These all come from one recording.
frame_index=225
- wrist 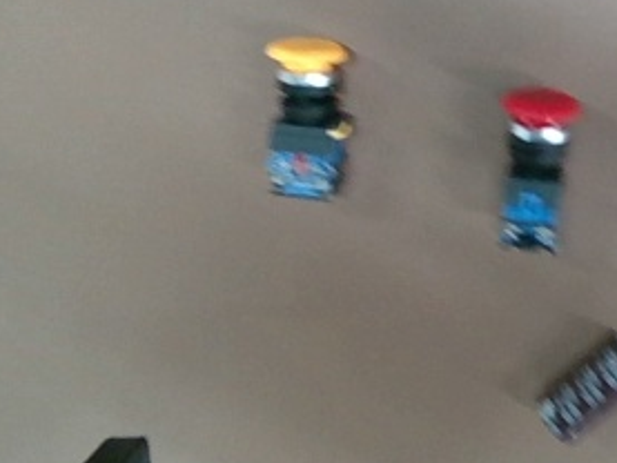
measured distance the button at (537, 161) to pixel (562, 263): 7.4 centimetres
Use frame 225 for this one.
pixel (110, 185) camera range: 52.7 centimetres
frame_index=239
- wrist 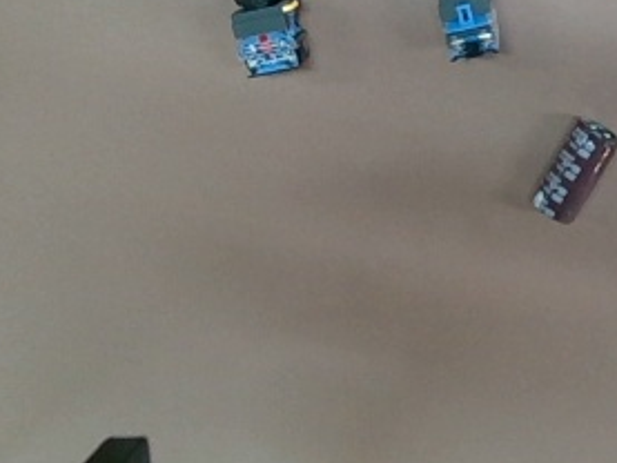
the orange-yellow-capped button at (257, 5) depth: 51.1 centimetres
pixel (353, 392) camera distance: 63.2 centimetres
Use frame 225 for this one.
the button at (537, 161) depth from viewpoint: 41.6 centimetres
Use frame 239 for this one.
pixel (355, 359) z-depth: 62.1 centimetres
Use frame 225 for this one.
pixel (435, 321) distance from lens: 49.7 centimetres
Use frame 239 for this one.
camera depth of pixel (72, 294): 65.4 centimetres
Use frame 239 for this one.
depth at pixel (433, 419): 62.5 centimetres
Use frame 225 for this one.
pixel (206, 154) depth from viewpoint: 50.2 centimetres
